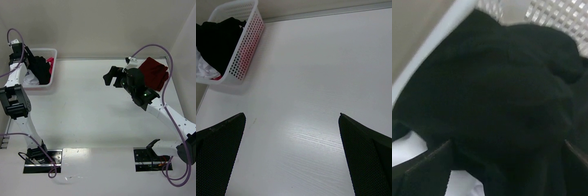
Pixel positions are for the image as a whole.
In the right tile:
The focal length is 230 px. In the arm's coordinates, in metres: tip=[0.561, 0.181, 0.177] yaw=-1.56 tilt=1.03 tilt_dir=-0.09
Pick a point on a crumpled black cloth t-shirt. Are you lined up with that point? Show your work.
Crumpled black cloth t-shirt: at (504, 80)
Going straight down, the gripper lands at: (503, 144)
Offset right in the image ≈ 0.000 m
Offset up in the image ≈ 0.046 m
Image right, in the arm's axes = (cos(yaw), sin(yaw)) = (cos(-1.56), sin(-1.56)) = (0.011, -1.000)
Image up, in the arm's axes = (-sin(yaw), cos(yaw)) = (1.000, 0.011)
Move = offset right × image right + offset up × image up = 0.000 × (0.011, -1.000) + 0.046 × (1.000, 0.011) = (0.046, 0.001) m
Goal = tip + move = (0.561, 0.181) + (0.046, 0.001) = (0.607, 0.182) m
Length of the move = √(0.046² + 0.001²) = 0.046 m
Lined up (within 0.02 m)? 0.046 ≥ 0.02, so no
